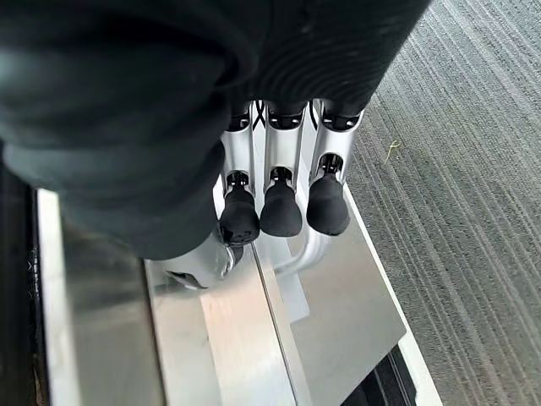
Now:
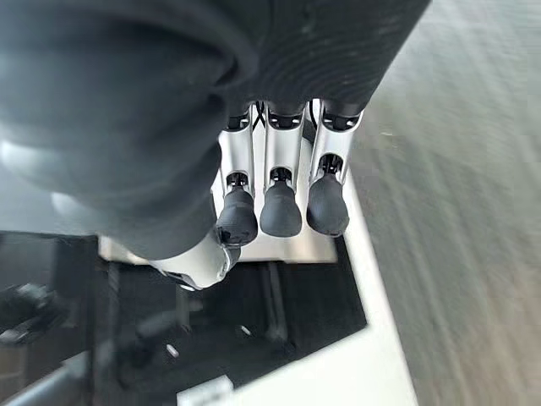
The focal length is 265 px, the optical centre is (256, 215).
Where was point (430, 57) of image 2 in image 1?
[432, 60]
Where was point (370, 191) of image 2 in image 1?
[379, 212]
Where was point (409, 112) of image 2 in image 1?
[415, 120]
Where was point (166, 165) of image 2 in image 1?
on the gripper
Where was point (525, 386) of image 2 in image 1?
out of view
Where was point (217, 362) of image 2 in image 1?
out of view
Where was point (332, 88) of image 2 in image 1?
on the gripper
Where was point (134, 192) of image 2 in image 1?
on the gripper
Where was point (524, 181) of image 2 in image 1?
out of view
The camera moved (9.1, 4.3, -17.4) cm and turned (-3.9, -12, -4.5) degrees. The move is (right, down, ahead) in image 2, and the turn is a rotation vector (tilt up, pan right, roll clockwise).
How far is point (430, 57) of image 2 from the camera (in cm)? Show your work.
Match in image 1: (432, 60)
Lens distortion: small
Without the rotation = (432, 60) rotated by (3.9, 12, 4.5) degrees = (556, 20)
Parallax in x = 556 - 430 = 126 px
Pixels from centre = 556 - 256 = 300 px
Depth = (focal length * move right - pixels from centre * move ahead) / parallax = (265 * 9.1 - 300 * (-17.4)) / 126 = (2411.5 - (-5220)) / 126 = 7631.5 / 126 = 60.6 cm
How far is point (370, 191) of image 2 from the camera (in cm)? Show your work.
Match in image 1: (379, 212)
Lens distortion: small
Without the rotation = (379, 212) rotated by (3.9, 12, 4.5) degrees = (456, 206)
Parallax in x = 456 - 370 = 86 px
Pixels from centre = 456 - 256 = 200 px
Depth = (focal length * move right - pixels from centre * move ahead) / parallax = (265 * 9.1 - 200 * (-17.4)) / 86 = (2411.5 - (-3480)) / 86 = 5891.5 / 86 = 68.5 cm
